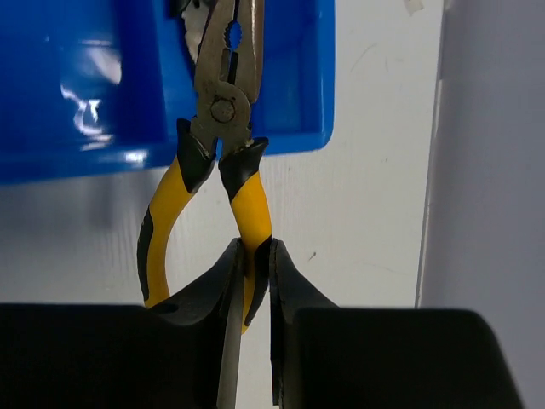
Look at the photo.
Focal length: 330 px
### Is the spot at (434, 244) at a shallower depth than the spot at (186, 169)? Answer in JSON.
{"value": false}

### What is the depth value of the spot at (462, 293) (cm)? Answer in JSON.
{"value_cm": 41.2}

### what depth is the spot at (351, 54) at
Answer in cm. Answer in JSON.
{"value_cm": 29.6}

